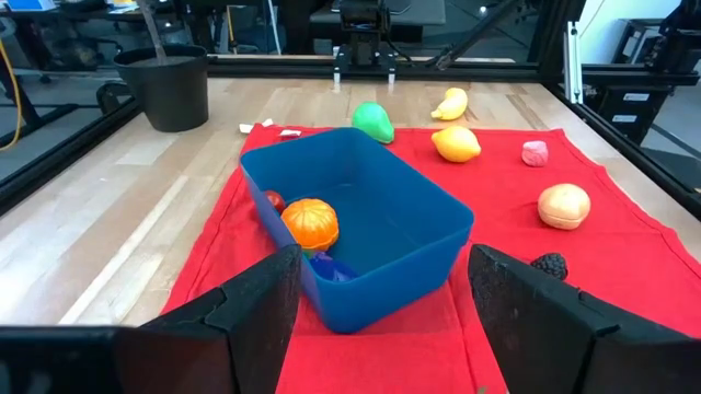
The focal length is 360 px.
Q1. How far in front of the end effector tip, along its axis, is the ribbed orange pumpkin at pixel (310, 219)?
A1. ~171 millimetres

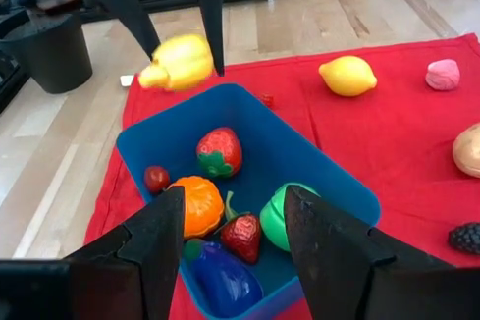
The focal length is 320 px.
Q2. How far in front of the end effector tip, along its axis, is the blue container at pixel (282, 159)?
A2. ~164 millimetres

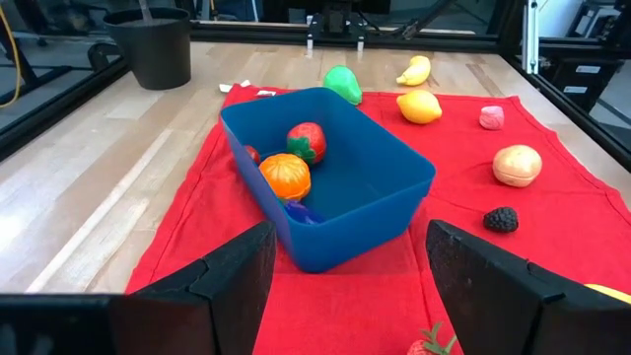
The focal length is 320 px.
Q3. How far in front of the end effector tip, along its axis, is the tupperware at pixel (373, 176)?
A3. ~206 millimetres

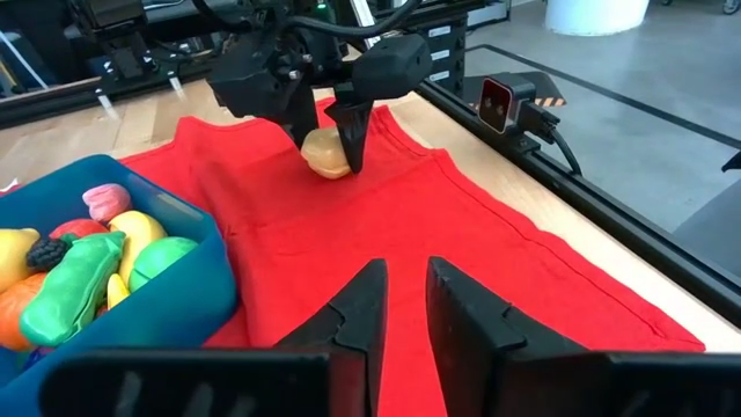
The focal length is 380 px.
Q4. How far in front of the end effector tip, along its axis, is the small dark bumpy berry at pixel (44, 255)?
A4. ~119 millimetres

